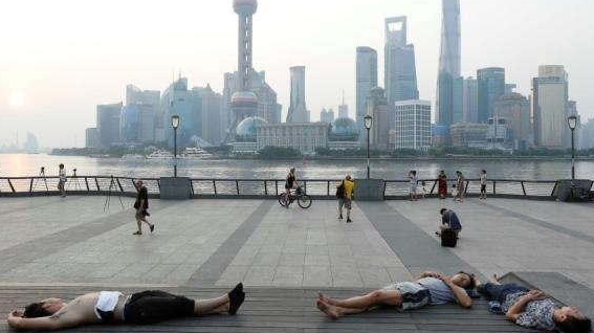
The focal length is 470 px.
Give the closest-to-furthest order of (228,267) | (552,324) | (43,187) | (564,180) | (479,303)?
(552,324)
(479,303)
(228,267)
(564,180)
(43,187)

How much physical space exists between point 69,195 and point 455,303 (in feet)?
72.6

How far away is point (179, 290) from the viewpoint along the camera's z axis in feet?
22.3

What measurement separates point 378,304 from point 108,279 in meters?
4.99

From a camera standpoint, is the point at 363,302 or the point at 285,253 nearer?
the point at 363,302

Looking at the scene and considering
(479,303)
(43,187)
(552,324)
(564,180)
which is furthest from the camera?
(43,187)

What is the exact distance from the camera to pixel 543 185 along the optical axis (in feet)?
191

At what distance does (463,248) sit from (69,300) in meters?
8.46

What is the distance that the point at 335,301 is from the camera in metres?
5.71

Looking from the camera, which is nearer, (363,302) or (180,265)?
(363,302)

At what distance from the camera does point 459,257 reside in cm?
1023

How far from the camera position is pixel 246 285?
7783mm

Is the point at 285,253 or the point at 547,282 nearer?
the point at 547,282

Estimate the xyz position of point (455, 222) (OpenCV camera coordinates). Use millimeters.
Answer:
(3839, 1360, 11424)

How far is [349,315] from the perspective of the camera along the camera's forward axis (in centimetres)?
568

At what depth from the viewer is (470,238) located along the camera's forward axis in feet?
40.9

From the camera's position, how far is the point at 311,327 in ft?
17.4

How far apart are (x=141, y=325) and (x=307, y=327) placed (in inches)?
73.6

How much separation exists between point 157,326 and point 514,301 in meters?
4.24

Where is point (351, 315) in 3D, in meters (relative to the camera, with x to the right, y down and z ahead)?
(0.66, 1.80, 5.68)

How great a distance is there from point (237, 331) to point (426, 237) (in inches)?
332

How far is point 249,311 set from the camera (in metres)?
5.82

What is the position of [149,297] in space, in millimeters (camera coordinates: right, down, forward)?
(-1706, 1519, 5456)
